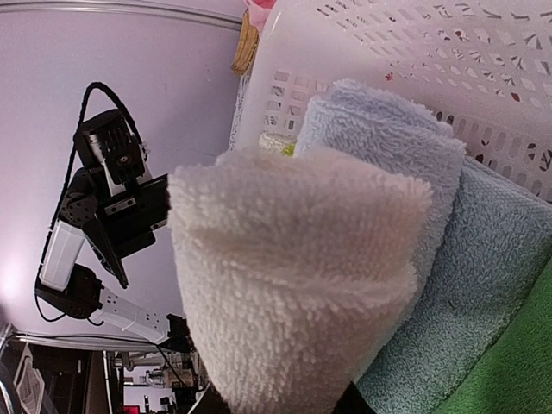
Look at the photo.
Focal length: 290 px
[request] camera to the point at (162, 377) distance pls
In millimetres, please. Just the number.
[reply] 1008
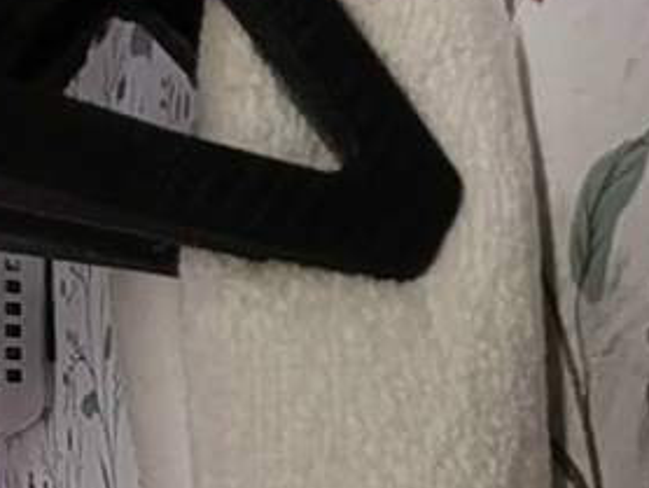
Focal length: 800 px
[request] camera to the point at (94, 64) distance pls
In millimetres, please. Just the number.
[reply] 346
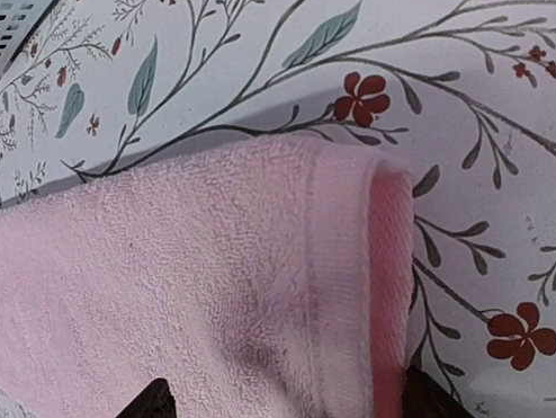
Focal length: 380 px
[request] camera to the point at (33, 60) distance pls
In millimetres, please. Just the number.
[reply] 200
